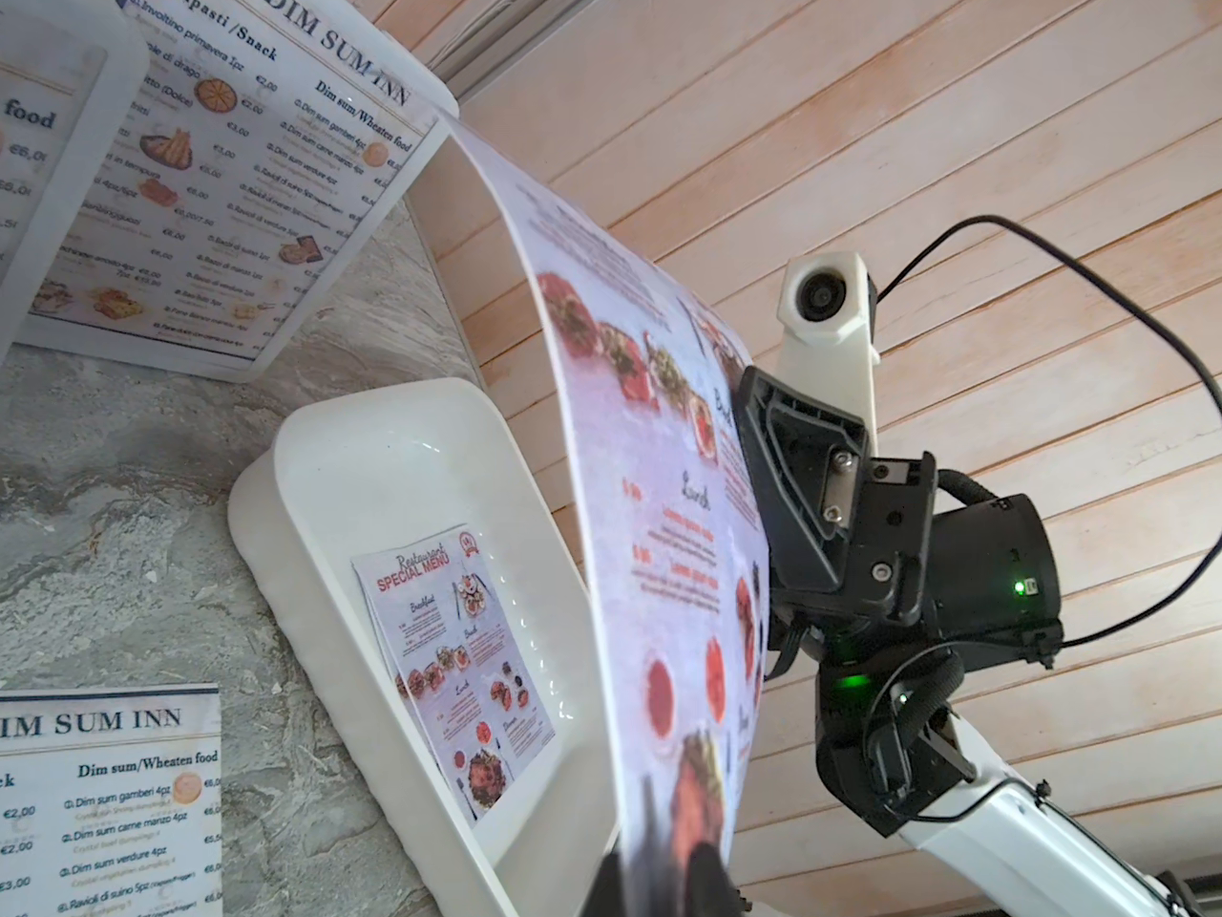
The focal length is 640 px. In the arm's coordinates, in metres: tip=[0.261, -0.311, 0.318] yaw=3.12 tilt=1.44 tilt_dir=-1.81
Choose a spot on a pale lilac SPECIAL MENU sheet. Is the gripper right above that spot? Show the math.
Pale lilac SPECIAL MENU sheet: at (647, 354)
Going straight down, the gripper lands: below the image
Offset right in the image: about -0.035 m
Offset up in the image: about 0.073 m
Image right, in the arm's axes = (cos(yaw), sin(yaw)) = (cos(3.12), sin(3.12)) = (-1.000, 0.022)
Image up, in the arm's axes = (-sin(yaw), cos(yaw)) = (-0.022, -1.000)
Move = offset right * image right + offset up * image up = -0.035 * (-1.000, 0.022) + 0.073 * (-0.022, -1.000) = (0.033, -0.074) m
Target = tip + move = (0.261, -0.311) + (0.033, -0.074) = (0.294, -0.385) m
Length of the move = sqrt(0.033^2 + (-0.074)^2) = 0.081 m
Lined up (within 0.02 m)? 0.081 >= 0.02, so no
